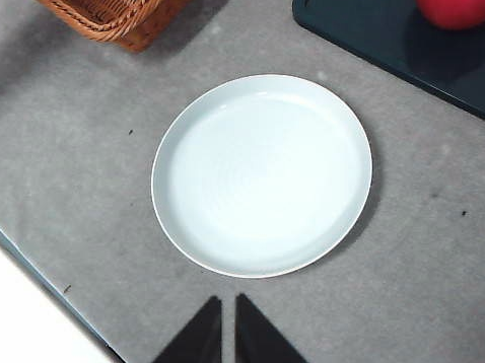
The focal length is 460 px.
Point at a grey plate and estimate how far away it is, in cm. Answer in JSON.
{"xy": [198, 232], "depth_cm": 38.7}
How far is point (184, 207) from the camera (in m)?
0.399
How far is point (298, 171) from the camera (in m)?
0.386
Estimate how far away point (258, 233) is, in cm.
37.5
